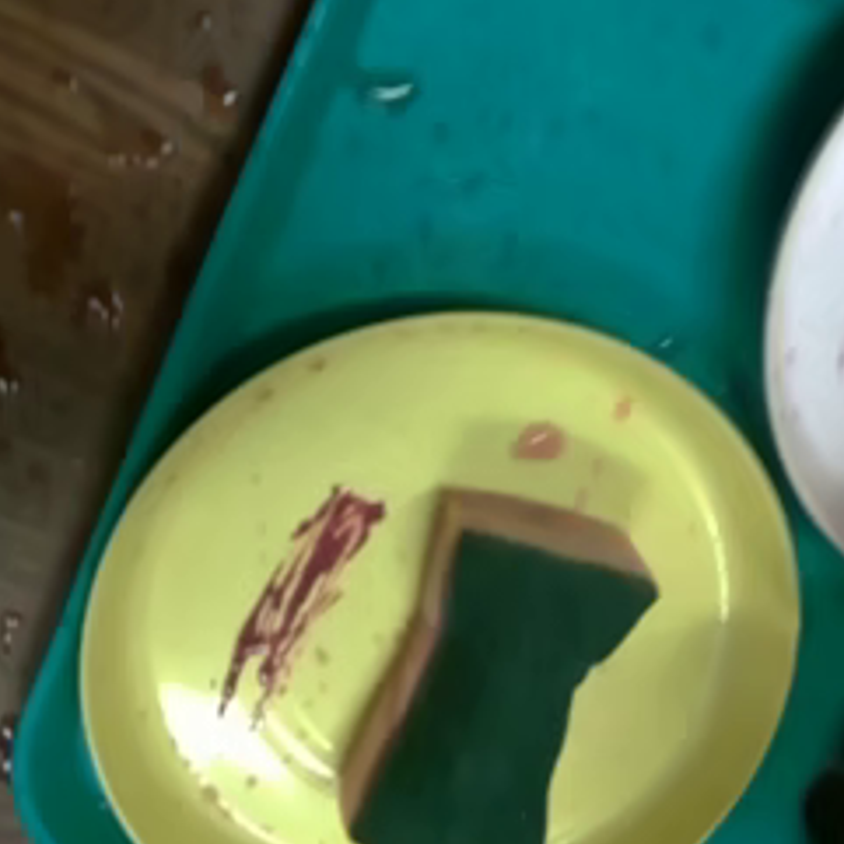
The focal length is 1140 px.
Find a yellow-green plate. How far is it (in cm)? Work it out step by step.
Pixel: (425, 400)
Edge pixels: (85, 642), (793, 642)
Size in the image = 793 - 85 = 708 px
Physical size ≈ 18.5 cm
Distance from the camera = focal length × physical size / size in the image = 1140 × 18.5 / 708 = 29.8 cm
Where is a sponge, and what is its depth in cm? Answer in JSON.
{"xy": [534, 604], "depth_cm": 27.7}
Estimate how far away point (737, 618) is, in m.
0.314
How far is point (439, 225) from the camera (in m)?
0.281
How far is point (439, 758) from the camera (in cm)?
28.4
